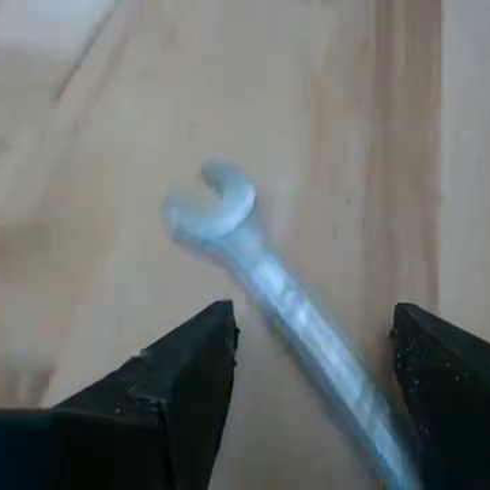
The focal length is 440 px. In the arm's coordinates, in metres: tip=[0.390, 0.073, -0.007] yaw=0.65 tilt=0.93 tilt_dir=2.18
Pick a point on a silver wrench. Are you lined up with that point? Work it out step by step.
Silver wrench: at (222, 232)
Going straight down, the gripper lands at: (314, 322)
Offset right in the picture ≈ -0.024 m
Offset up in the picture ≈ 0.025 m
Picture right, in the arm's axes = (cos(yaw), sin(yaw)) = (cos(0.65), sin(0.65)) = (0.796, 0.605)
Picture up, in the arm's axes = (-sin(yaw), cos(yaw)) = (-0.605, 0.796)
Move = offset right × picture right + offset up × picture up = -0.024 × (0.796, 0.605) + 0.025 × (-0.605, 0.796) = (-0.034, 0.005) m
Goal = tip + move = (0.390, 0.073) + (-0.034, 0.005) = (0.356, 0.078) m
Distance to move = √((-0.034)² + 0.005²) = 0.034 m
Lined up (within 0.02 m)? 0.034 ≥ 0.02, so no
